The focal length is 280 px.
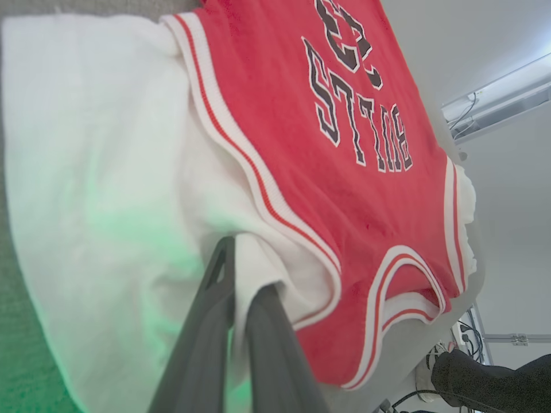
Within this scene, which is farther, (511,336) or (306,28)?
(511,336)

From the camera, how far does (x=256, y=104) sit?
0.497ft

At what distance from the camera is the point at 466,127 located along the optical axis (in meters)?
1.440

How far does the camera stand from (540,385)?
641mm

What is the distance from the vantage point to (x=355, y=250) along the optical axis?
0.185 m

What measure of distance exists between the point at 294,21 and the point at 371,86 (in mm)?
122

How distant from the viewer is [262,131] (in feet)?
0.493

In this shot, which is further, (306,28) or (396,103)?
(396,103)

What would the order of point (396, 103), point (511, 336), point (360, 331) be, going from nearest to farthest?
point (360, 331)
point (396, 103)
point (511, 336)

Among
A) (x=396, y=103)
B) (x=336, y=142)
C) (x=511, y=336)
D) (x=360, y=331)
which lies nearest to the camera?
(x=360, y=331)

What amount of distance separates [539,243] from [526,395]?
740 mm

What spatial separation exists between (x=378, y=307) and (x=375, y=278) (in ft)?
0.063

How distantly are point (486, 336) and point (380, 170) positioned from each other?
4.587ft

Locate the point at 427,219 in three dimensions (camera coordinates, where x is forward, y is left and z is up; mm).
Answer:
(305, -154, -14)

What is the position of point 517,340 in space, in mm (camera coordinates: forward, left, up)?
(1177, -971, -538)

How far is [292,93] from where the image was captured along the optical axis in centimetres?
17.6

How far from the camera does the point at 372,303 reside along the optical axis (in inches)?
6.97

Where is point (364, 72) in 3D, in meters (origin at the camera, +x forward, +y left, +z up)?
(0.280, -0.082, 0.126)

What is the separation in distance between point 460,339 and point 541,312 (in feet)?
1.056

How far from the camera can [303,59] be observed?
0.194 m

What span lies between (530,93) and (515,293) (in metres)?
0.850

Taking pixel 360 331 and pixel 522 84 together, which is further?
pixel 522 84

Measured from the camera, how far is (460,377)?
74.4 centimetres
